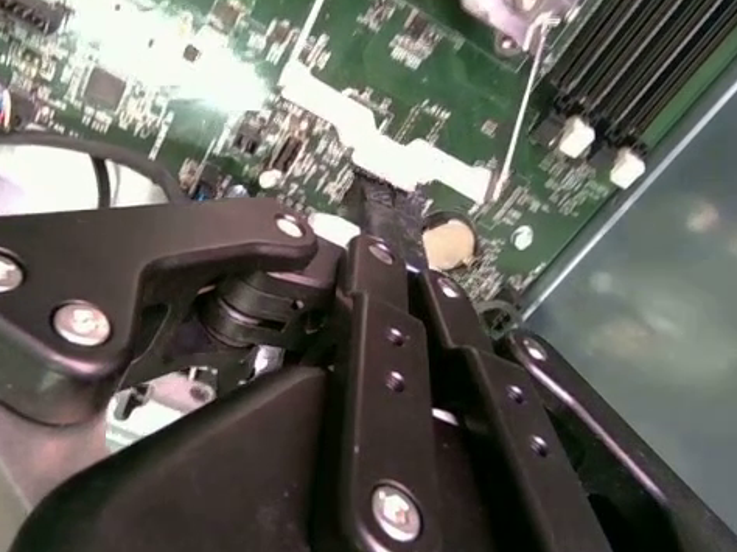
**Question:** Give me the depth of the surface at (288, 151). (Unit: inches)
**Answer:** 7.6 inches.

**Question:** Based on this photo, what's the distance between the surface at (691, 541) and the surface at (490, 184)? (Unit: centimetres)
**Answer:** 13.9 centimetres.

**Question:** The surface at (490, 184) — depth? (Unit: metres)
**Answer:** 0.210 metres.

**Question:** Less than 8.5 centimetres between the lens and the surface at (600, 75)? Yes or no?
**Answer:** No.

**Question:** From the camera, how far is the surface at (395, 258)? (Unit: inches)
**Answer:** 5.0 inches.

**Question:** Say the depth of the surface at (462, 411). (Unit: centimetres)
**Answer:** 9.7 centimetres.

